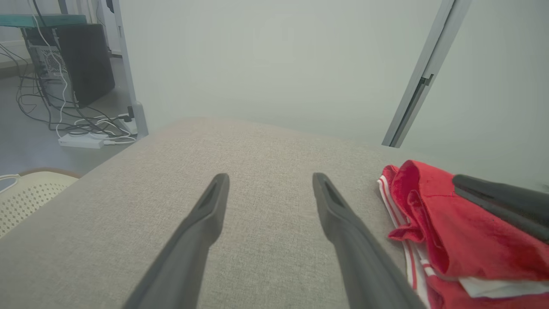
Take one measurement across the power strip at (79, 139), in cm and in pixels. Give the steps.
Physical span ≈ 22.8 cm
Endpoints: (58, 139), (103, 141)
Span in pixels = √((103 − 58)² + (141 − 139)²) = 45 px
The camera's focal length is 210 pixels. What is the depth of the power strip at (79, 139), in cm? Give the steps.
Depth = focal length × physical span / span in pixels = 210 × 22.8 / 45 = 106.4 cm
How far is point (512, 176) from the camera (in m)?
0.689
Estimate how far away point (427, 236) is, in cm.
19.7
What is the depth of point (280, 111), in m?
0.735
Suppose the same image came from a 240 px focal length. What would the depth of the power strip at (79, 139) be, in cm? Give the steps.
Depth = focal length × physical span / span in pixels = 240 × 22.8 / 45 = 121.6 cm
